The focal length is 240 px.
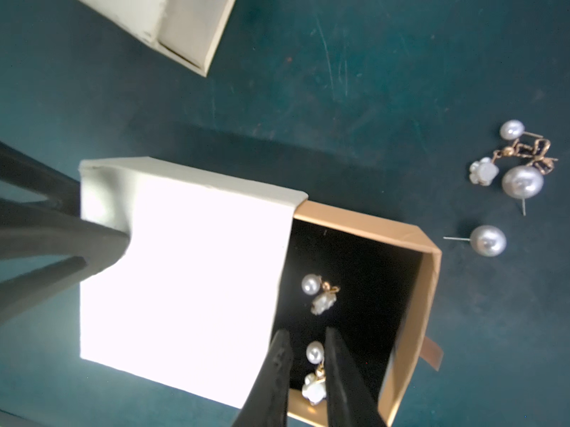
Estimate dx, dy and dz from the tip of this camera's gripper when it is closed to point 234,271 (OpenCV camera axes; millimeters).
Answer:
(-34, -18, 45)

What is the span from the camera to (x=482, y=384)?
0.164 meters

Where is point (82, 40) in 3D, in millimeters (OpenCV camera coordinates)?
(-159, -128, 196)

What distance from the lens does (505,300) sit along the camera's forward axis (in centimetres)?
15.5

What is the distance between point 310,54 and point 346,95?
1.47 inches

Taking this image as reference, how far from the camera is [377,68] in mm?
159

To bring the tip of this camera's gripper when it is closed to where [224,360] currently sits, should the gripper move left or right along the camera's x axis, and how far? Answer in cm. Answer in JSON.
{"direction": "left", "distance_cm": 4.2}

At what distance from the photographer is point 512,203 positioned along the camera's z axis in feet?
0.489

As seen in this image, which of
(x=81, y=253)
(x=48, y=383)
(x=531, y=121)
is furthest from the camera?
(x=48, y=383)

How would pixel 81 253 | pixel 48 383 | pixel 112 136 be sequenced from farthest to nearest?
1. pixel 48 383
2. pixel 112 136
3. pixel 81 253

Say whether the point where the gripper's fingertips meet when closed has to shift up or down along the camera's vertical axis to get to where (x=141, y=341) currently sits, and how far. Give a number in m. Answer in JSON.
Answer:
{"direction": "down", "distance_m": 0.026}

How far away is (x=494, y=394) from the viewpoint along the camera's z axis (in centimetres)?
16.3

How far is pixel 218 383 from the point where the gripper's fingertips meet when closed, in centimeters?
9.0

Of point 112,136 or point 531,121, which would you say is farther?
point 112,136

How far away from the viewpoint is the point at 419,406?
173 millimetres

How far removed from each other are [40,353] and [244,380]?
0.223m

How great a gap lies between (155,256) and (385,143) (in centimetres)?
16.2

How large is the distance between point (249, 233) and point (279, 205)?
0.89 inches

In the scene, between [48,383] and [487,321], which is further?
[48,383]

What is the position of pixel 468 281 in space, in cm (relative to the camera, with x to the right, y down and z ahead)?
(12.6, 4.4, 15.9)

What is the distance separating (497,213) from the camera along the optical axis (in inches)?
5.96

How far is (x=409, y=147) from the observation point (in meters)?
0.159

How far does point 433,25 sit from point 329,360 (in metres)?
0.196

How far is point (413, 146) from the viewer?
0.521 feet

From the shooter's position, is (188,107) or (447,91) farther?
(188,107)

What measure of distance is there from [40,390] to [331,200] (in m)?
0.318

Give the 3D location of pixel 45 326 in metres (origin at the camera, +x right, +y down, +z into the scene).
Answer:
(-0.220, 0.097, 0.233)
